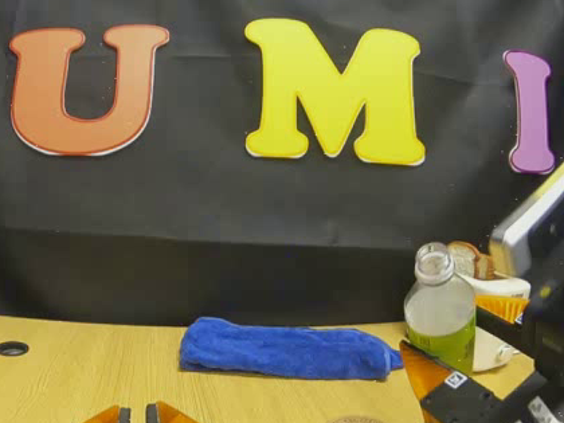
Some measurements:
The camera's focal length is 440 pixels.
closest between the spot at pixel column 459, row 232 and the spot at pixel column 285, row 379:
The spot at pixel column 285, row 379
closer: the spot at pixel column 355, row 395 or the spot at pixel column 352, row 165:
The spot at pixel column 355, row 395
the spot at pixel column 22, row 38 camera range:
67 centimeters
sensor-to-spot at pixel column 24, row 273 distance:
65 centimeters
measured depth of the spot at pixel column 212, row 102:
73 centimeters
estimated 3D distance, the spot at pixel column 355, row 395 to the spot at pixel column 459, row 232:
43 centimeters
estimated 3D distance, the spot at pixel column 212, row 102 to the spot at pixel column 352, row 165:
27 centimeters
